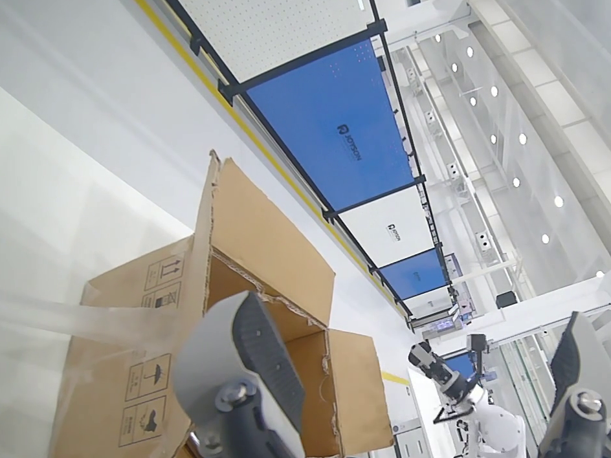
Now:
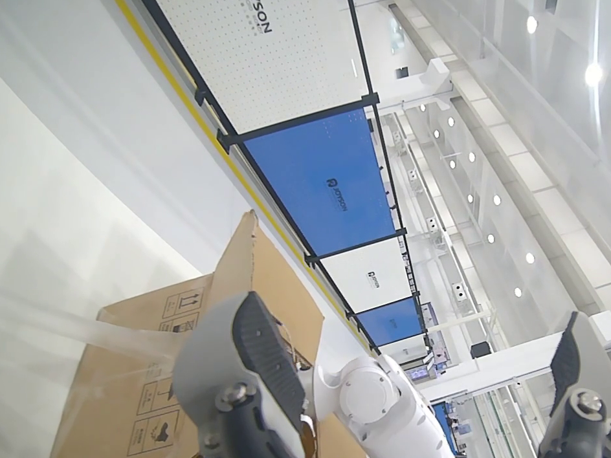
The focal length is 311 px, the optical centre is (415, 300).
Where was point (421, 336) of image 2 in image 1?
[445, 288]
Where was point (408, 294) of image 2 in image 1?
[430, 245]
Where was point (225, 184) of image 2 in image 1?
[231, 140]
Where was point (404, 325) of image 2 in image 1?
[428, 277]
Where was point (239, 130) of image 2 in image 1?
[240, 79]
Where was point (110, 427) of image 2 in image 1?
[101, 414]
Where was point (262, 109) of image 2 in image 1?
[261, 51]
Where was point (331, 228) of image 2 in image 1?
[346, 180]
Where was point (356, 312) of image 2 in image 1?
[379, 266]
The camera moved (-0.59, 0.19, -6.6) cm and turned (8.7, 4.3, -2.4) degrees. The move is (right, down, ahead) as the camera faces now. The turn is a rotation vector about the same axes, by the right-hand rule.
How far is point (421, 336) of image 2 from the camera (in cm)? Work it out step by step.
Same point in image 1: (445, 288)
Lens distortion: small
Without the rotation = (445, 288) rotated by (-8.7, -4.3, 2.4) degrees = (421, 336)
Disparity in x = 421 - 421 = 0 px, too small to triangulate
Depth by eye ≈ 525.1 cm
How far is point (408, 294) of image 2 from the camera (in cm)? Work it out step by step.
Same point in image 1: (430, 245)
Lens distortion: small
Without the rotation = (430, 245) rotated by (-8.7, -4.3, 2.4) degrees = (408, 293)
Disparity in y = 293 - 294 = -1 px, too small to triangulate
Depth by eye ≈ 422.2 cm
